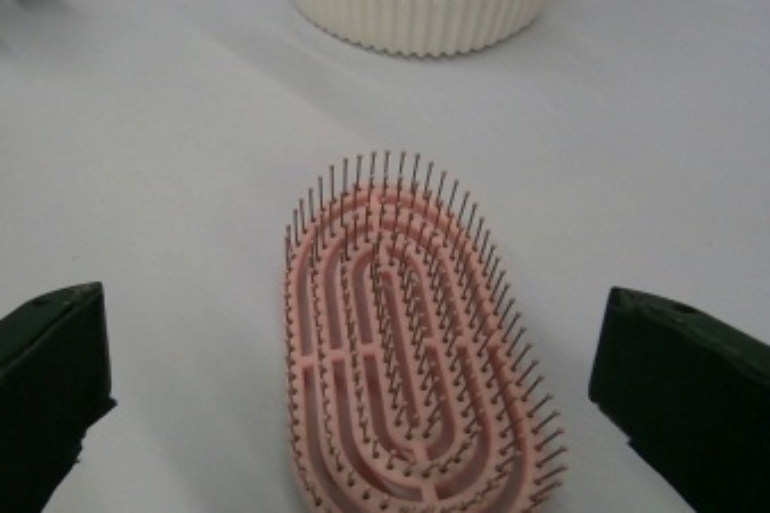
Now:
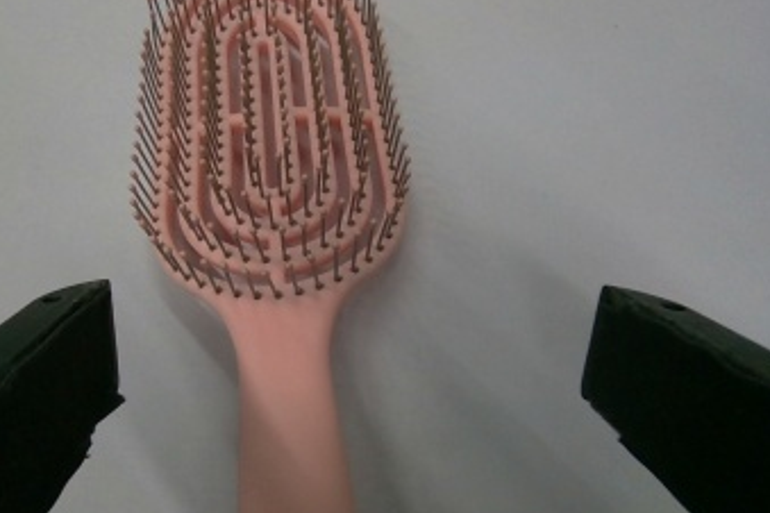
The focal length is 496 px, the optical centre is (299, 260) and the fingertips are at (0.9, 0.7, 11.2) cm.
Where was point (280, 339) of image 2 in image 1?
out of view
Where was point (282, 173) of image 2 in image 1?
[421, 411]
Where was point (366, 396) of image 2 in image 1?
out of view
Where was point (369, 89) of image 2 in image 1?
[488, 316]
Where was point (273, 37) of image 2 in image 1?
[396, 267]
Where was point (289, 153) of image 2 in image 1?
[426, 389]
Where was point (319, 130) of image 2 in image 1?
[449, 363]
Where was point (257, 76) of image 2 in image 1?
[385, 306]
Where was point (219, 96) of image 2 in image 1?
[350, 322]
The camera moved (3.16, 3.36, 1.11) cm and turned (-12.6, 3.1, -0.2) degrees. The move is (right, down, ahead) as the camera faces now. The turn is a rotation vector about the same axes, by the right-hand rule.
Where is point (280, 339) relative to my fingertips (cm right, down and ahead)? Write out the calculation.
In image 1: out of view, so can't triangulate
Depth: about 11.0 cm
Right of the camera = (x - centre x) * depth / focal length = (280 - 299) * 11.0 / 496 = -0.4 cm
Down from the camera = (y - centre y) * depth / focal length = (339 - 260) * 11.0 / 496 = 1.8 cm
From the fingertips = (right, down, depth) - fingertips = (-0.4, 1.8, 11.0) - (0.9, 0.7, 11.2) = (-1.3, 1.1, -0.2) cm
Between the fingers? yes
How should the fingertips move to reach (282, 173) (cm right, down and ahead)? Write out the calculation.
In image 1: (421, 411)
Lens distortion: small
Corrected for the turn = (421, 411) rotated by (12.6, -3.1, 0.2) degrees = (388, 297)
Parallax in y = 297 - 173 = 124 px
Pixels from centre = 297 - 260 = 37 px
Depth = (focal length * move down - pixels from centre * move ahead) / parallax = (496 * 3.36 - 37 * 1.11) / 124 = (1666.56 - 41.07) / 124 = 1625.49 / 124 = 13.1 cm
Right of the camera = (x - centre x) * depth / focal length = (282 - 299) * 13.1 / 496 = -0.4 cm
Down from the camera = (y - centre y) * depth / focal length = (173 - 260) * 13.1 / 496 = -2.3 cm
From the fingertips = (right, down, depth) - fingertips = (-0.4, -2.3, 13.1) - (0.9, 0.7, 11.2) = (-1.3, -3.0, 1.9) cm
Between the fingers? no
